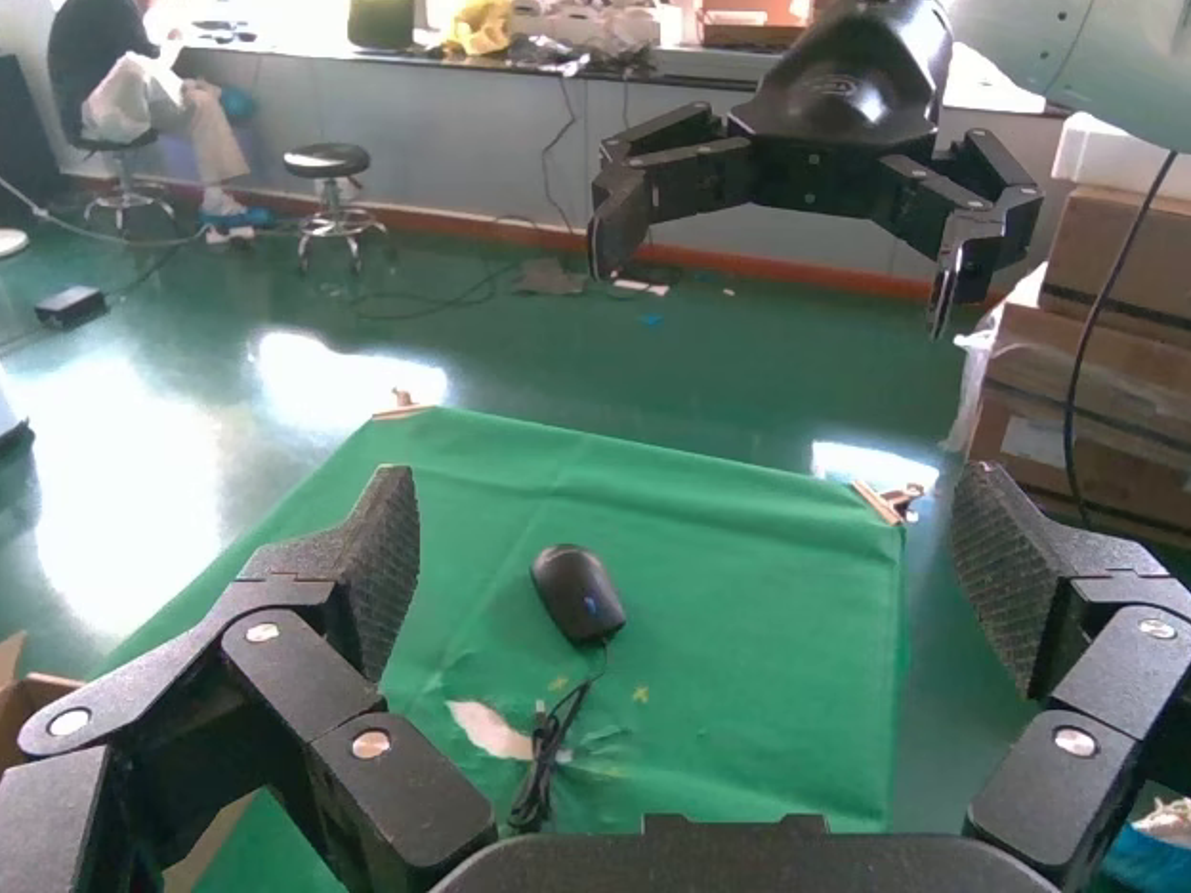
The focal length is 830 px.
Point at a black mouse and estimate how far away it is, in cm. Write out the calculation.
Position in the image: (575, 586)
Endpoints: (546, 608), (609, 577)
Apparent size = √((609 − 546)² + (608 − 577)²) = 70 px
Physical size ≈ 5.9 cm
Distance = focal length × physical size ÷ apparent size = 830 × 5.9 ÷ 70 = 70.0 cm
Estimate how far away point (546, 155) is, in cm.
316.1
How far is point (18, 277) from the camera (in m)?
2.965
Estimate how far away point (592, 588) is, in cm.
69.1
